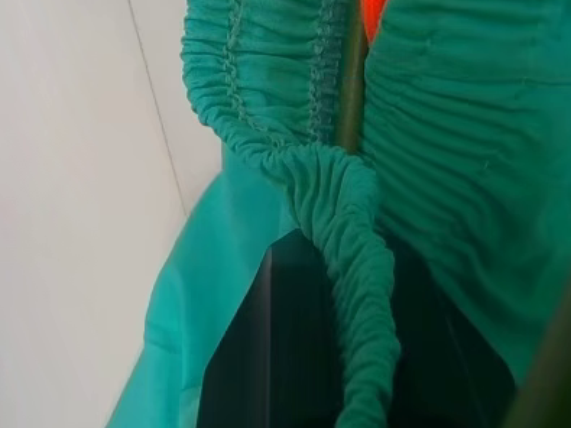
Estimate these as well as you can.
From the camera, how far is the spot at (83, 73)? Approximately 24.3 cm.
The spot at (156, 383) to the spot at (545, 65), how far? Approximately 15.2 cm.
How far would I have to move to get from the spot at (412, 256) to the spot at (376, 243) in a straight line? Approximately 0.5 cm.
